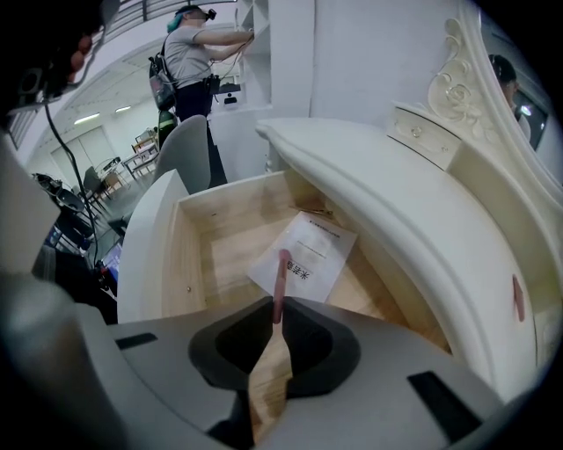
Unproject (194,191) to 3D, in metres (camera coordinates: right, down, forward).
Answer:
(-0.290, -0.140, 0.406)

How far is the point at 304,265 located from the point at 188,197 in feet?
0.66

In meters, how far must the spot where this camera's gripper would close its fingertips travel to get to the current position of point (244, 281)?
0.08

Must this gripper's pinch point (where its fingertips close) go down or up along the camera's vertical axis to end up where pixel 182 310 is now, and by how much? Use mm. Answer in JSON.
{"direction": "down", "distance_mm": 25}

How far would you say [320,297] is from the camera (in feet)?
0.52

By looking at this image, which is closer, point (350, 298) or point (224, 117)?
point (350, 298)

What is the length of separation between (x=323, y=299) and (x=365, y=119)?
661 mm

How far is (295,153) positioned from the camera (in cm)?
13.0

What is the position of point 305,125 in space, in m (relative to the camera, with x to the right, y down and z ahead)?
(0.052, -0.205, 0.213)

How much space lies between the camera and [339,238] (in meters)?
0.21

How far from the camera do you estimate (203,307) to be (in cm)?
14.4

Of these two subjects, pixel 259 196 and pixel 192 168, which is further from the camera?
pixel 192 168

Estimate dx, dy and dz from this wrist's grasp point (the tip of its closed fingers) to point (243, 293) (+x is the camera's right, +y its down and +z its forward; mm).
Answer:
(-40, 29, 58)

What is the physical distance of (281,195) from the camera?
9.19 inches

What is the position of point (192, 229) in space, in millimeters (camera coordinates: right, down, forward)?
(-140, -3, 193)

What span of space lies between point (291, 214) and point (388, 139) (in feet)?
0.95

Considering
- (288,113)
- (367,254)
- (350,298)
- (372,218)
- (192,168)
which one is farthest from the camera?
(288,113)

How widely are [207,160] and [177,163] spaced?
17.4 centimetres

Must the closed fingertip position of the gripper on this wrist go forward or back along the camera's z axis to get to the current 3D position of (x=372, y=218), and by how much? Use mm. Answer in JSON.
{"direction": "back", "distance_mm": 28}

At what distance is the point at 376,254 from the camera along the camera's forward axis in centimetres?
16.4

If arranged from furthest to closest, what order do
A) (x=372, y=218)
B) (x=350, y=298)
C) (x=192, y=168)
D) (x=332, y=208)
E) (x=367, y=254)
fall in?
(x=192, y=168), (x=332, y=208), (x=367, y=254), (x=350, y=298), (x=372, y=218)

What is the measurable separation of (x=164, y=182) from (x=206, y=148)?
339 mm

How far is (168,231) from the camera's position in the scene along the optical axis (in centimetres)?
12.9

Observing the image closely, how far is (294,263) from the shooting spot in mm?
190

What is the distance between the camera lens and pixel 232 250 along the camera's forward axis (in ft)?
0.67

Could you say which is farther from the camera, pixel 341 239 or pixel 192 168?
pixel 192 168

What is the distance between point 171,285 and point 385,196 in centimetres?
19.4
